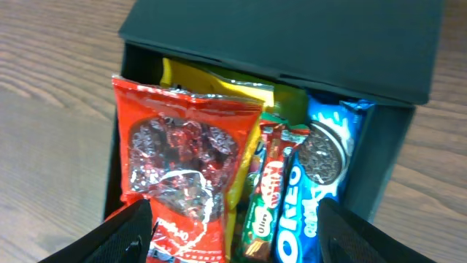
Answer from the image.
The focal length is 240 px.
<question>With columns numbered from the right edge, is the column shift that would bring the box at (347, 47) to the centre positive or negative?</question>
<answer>positive</answer>
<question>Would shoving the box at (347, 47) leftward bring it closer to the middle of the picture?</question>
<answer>yes</answer>
